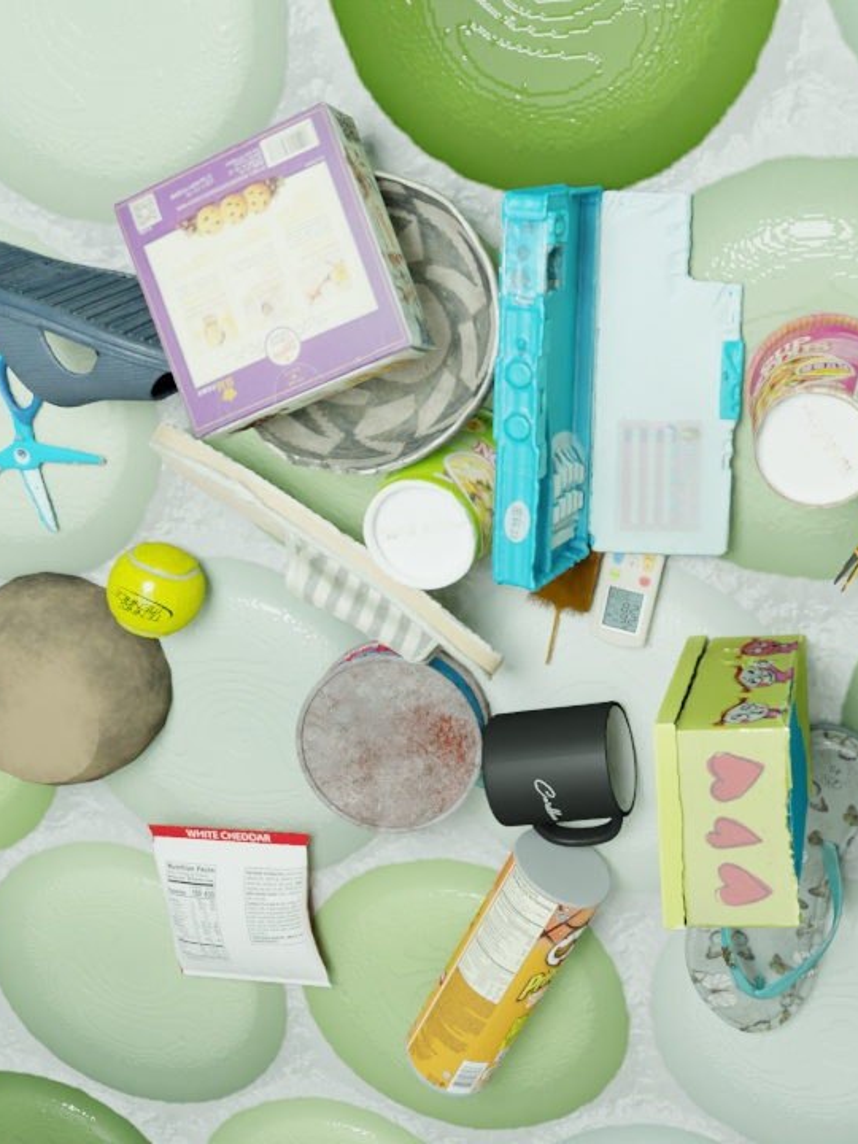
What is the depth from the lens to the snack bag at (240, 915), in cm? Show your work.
Edges: (151, 825), (328, 983)
Physical span parallel to the image plane ≈ 18.5 cm
Span in the image = √((328 - 151)² + (983 - 825)²) = 237 px
Focal length ≈ 1460 px
Distance = focal length × physical span / span in the image = 1460 × 18.5 / 237 = 114.0 cm
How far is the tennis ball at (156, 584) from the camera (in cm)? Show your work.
Edges: (105, 590), (207, 590)
Physical span parallel to the image plane ≈ 7.1 cm
Span in the image = 207 - 105 = 102 px
Distance = focal length × physical span / span in the image = 1460 × 7.1 / 102 = 101.6 cm
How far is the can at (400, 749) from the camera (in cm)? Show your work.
Edges: (296, 738), (481, 738)
Physical span parallel to the image plane ≈ 12.9 cm
Span in the image = 481 - 296 = 185 px
Distance = focal length × physical span / span in the image = 1460 × 12.9 / 185 = 101.8 cm
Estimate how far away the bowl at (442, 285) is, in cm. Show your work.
Edges: (437, 193), (306, 466)
Physical span parallel to the image plane ≈ 18.3 cm
Span in the image = √((437 - 306)² + (466 - 193)²) = 303 px
Distance = focal length × physical span / span in the image = 1460 × 18.3 / 303 = 88.2 cm
